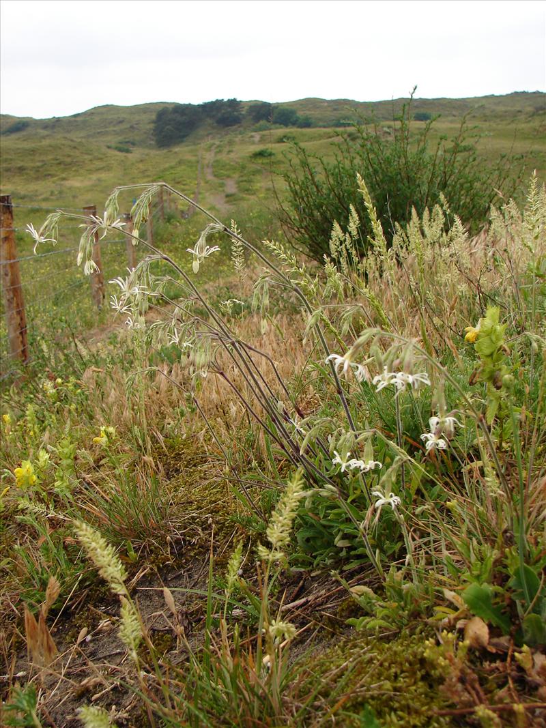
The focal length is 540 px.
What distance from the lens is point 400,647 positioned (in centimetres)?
138

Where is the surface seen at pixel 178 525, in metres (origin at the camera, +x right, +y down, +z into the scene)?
(-0.42, 0.72, 2.41)

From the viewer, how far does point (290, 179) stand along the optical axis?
6641mm

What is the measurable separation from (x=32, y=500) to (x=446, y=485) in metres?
2.01

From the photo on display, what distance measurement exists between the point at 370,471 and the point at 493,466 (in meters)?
0.41

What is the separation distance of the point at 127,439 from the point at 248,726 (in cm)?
215

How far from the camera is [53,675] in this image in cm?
182

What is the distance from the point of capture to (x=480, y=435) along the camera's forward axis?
6.30ft

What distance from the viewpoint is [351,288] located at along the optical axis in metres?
3.58

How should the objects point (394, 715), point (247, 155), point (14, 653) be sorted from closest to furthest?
1. point (394, 715)
2. point (14, 653)
3. point (247, 155)

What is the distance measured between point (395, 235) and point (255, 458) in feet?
5.87

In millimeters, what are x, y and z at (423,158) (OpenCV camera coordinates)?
(1751, -2390, 6285)

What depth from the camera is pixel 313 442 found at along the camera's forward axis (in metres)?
2.16

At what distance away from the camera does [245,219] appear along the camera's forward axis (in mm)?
16000

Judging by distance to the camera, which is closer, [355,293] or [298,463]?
[298,463]

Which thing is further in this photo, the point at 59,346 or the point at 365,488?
the point at 59,346

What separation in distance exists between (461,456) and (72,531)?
5.64 feet

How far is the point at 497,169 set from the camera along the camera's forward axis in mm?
7602

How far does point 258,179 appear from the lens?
36031 millimetres

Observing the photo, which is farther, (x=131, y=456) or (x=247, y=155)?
(x=247, y=155)

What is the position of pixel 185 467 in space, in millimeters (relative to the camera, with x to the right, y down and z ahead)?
(-467, 549, 2877)

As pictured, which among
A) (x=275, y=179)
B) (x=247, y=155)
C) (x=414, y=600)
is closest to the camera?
(x=414, y=600)

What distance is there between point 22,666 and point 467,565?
1586mm
